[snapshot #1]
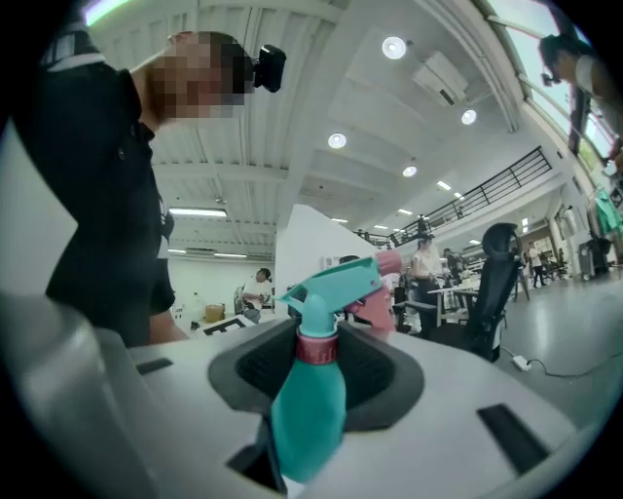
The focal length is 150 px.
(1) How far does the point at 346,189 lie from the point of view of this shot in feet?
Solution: The distance from the camera to the point at 346,189 is 20.4 feet.
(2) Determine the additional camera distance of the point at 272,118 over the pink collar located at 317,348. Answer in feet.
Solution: The camera's distance to the point at 272,118 is greater than its distance to the pink collar located at 317,348 by 3.8 feet.
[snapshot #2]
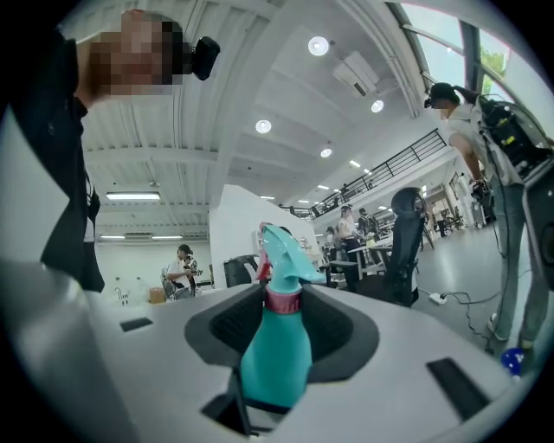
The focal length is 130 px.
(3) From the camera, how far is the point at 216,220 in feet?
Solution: Along the camera's viewing axis, the point at 216,220 is 10.1 feet out.
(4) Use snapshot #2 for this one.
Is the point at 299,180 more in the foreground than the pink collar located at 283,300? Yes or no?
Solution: no
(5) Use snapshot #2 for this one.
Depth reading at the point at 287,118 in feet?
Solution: The depth of the point at 287,118 is 13.1 feet.
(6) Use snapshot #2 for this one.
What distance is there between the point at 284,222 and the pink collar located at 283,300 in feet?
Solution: The distance separating the point at 284,222 and the pink collar located at 283,300 is roughly 15.6 feet.
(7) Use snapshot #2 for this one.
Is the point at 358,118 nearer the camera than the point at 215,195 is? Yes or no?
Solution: no
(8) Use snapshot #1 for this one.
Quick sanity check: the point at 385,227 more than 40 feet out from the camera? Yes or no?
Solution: no
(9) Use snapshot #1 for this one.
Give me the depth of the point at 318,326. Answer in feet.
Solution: Measured from the camera, the point at 318,326 is 0.3 feet away.
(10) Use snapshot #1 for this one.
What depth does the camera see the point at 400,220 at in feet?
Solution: The photo places the point at 400,220 at a depth of 22.0 feet.
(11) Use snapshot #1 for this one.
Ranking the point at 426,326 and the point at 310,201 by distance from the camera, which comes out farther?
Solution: Seen from the camera, of the point at 426,326 and the point at 310,201 the further one is the point at 310,201.
